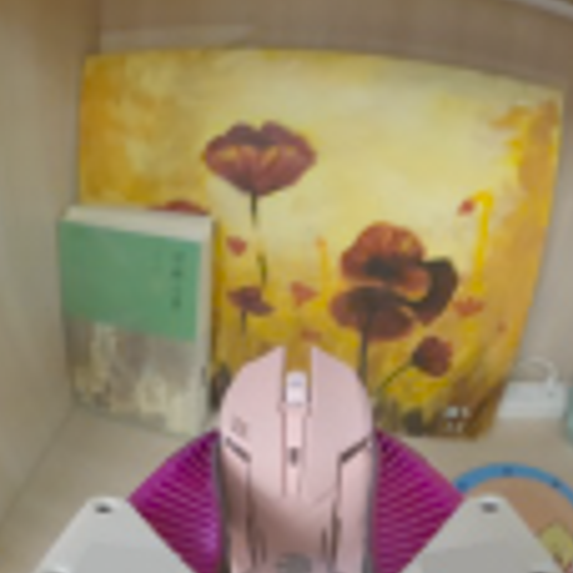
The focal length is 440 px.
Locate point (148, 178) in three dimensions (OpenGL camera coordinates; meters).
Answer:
(-0.143, 0.111, -0.431)

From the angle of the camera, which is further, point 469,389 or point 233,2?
point 469,389

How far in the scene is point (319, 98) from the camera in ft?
1.225

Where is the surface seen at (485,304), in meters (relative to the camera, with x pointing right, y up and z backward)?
(0.199, -0.019, -0.411)

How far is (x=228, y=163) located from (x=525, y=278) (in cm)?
31.6

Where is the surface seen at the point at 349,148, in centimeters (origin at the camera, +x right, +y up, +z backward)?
(5.7, 12.5, -38.4)

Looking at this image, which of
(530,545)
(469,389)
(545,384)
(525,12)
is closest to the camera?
(530,545)

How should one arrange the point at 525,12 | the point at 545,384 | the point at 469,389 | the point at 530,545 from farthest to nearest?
the point at 545,384
the point at 469,389
the point at 525,12
the point at 530,545

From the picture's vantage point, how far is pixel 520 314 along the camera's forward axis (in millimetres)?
408

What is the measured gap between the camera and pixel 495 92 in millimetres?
339

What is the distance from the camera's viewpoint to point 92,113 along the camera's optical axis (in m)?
0.416

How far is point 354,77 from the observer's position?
360 mm

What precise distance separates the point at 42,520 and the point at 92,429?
5.52 inches

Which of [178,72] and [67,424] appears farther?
[67,424]

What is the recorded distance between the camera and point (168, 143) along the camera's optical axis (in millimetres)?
414

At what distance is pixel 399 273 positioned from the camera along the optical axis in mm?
416

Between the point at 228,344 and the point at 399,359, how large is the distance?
18.4cm

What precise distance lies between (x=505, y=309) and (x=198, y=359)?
0.320 meters

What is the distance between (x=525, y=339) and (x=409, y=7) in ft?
1.398

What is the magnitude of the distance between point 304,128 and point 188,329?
0.736 ft

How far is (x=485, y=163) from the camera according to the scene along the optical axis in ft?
1.197

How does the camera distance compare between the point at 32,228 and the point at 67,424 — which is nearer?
the point at 32,228

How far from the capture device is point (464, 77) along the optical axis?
341 millimetres
